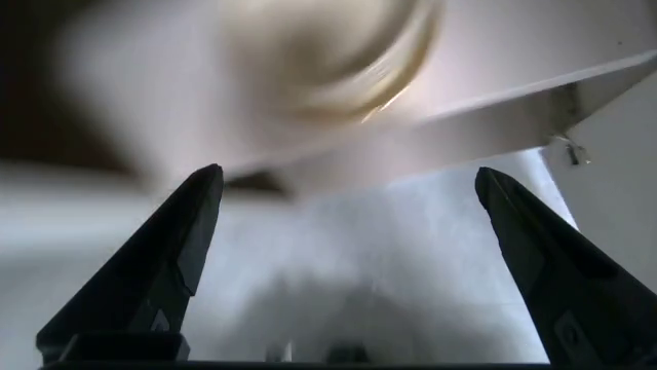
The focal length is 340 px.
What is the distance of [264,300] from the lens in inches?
30.51

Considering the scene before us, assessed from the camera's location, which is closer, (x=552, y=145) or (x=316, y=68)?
(x=316, y=68)

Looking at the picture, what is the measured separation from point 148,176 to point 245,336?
22.99 inches

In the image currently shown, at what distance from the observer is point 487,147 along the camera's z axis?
1.728ft

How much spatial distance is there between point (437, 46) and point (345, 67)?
0.243ft

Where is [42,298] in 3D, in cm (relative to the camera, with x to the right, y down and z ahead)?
(-49.1, 20.0, 57.6)

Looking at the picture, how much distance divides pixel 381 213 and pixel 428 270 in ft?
0.481

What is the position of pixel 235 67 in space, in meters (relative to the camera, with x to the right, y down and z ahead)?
(-0.082, -0.104, 0.302)

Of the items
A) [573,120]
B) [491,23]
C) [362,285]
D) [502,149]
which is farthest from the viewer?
[362,285]

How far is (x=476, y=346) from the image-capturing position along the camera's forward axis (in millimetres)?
620

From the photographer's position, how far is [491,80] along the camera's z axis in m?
0.249

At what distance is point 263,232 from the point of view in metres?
0.782

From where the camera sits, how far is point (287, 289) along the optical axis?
0.757 meters

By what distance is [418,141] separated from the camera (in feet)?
1.835

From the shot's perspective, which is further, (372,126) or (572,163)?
(572,163)

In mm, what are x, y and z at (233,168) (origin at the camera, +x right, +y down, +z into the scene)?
(-90, -14, 323)

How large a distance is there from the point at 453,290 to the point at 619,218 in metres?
0.349

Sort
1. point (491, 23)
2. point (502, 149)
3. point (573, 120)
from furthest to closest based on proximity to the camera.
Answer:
point (502, 149)
point (573, 120)
point (491, 23)

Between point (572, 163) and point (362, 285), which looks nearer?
point (572, 163)

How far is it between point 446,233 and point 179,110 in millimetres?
534

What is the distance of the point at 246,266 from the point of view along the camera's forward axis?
0.791 meters

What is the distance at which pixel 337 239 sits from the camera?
73.1 centimetres

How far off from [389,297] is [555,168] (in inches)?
15.15
